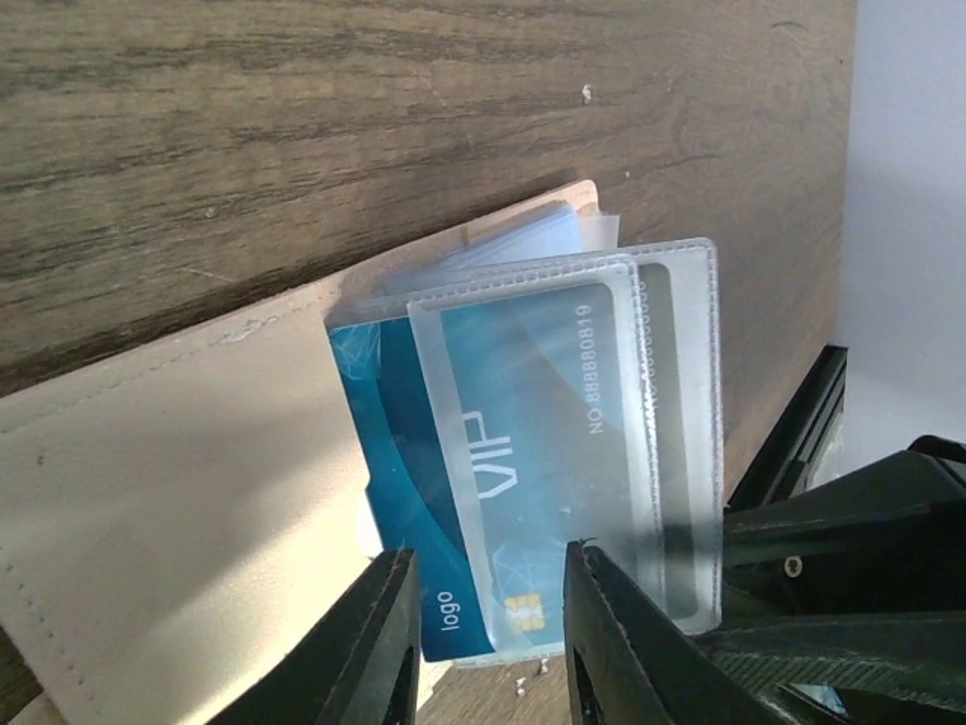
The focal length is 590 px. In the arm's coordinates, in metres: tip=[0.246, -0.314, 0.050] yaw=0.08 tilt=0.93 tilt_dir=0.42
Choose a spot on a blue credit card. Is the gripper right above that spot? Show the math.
Blue credit card: at (535, 358)
Going straight down, the gripper lands at: (344, 523)
Error right in the image ≈ 0.020 m
Error up in the image ≈ 0.034 m
Image right, in the arm's axes = (cos(yaw), sin(yaw)) = (cos(0.08), sin(0.08)) = (0.997, 0.080)
Image up, in the arm's axes = (-sin(yaw), cos(yaw)) = (-0.080, 0.997)
Move = error right × image right + error up × image up = 0.020 × (0.997, 0.080) + 0.034 × (-0.080, 0.997) = (0.017, 0.035) m
New position = tip + move = (0.246, -0.314) + (0.017, 0.035) = (0.263, -0.279) m
Distance to move = √(0.017² + 0.035²) = 0.039 m
Lined up (within 0.02 m)? 0.039 ≥ 0.02, so no
